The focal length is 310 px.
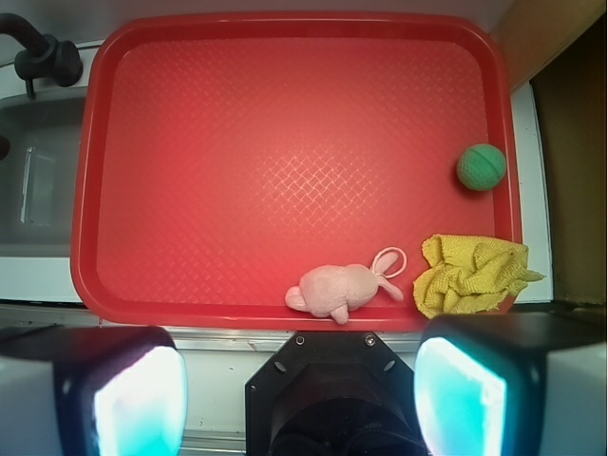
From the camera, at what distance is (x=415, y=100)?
30.1 cm

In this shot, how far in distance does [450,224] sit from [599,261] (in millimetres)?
125

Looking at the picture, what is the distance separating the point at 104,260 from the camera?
29.4 centimetres

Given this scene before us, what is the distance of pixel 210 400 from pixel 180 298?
0.322 ft

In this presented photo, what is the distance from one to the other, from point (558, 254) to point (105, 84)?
18.85 inches

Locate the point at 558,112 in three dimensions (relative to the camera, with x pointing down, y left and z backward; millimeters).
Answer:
(-114, -256, -272)

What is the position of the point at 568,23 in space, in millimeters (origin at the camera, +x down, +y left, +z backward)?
(-164, -218, -208)

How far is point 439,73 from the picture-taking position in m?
0.303

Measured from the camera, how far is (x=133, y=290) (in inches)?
11.43

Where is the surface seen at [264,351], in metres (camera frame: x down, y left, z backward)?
(0.110, 0.022, -0.286)

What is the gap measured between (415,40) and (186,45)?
234 mm

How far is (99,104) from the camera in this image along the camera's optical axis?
0.998 ft

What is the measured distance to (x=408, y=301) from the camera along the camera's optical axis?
0.274 m

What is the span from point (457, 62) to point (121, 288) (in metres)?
0.400

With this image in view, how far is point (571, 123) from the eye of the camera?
25.8 cm

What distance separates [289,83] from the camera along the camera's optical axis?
0.305m

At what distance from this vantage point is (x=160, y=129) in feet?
0.995

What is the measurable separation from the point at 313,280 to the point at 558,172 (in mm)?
257
